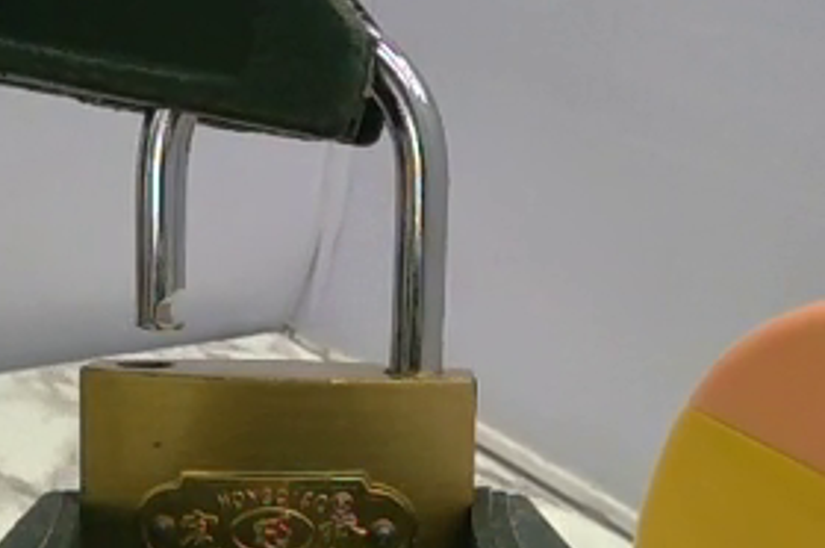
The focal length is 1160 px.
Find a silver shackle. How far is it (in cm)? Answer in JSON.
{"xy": [411, 116], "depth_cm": 13.7}
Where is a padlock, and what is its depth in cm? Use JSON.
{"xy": [272, 505], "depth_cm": 13.2}
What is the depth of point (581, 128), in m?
0.788
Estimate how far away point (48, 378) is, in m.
0.813
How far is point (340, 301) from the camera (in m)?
0.992
